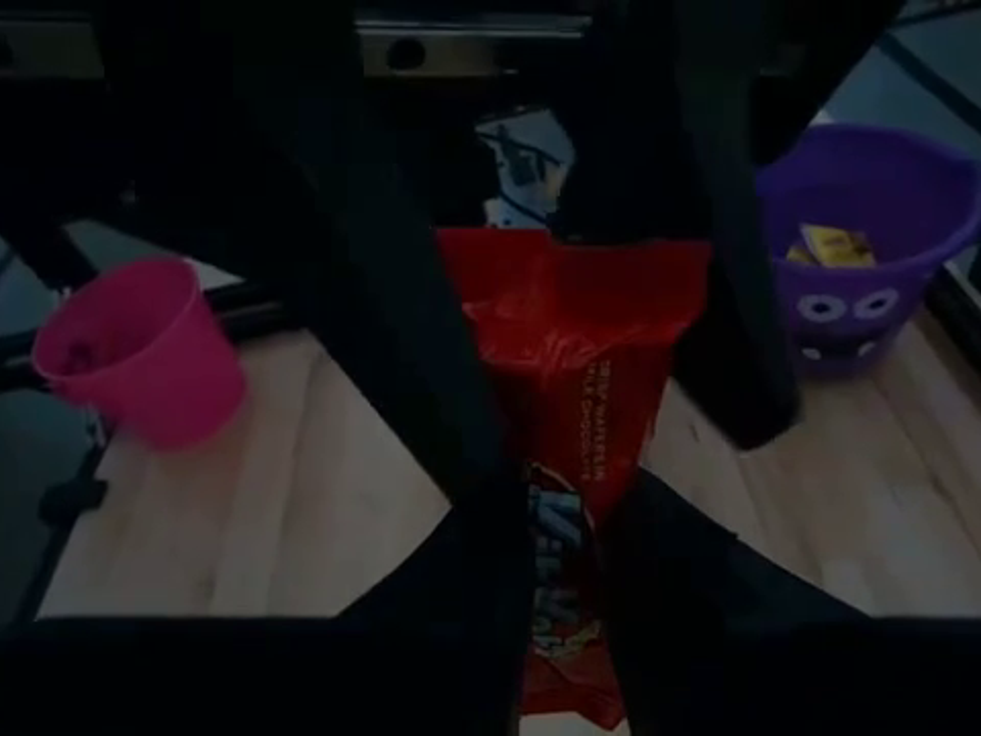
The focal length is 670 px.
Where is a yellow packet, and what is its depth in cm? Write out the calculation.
Position in the image: (836, 246)
Edge pixels: (808, 246), (869, 246)
Apparent span = 869 - 808 = 61 px
True span ≈ 4.4 cm
Depth = focal length * true span / apparent span = 670 * 4.4 / 61 = 48.3 cm
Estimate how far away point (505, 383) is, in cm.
8.7
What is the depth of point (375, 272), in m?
0.083
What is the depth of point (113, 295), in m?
0.599
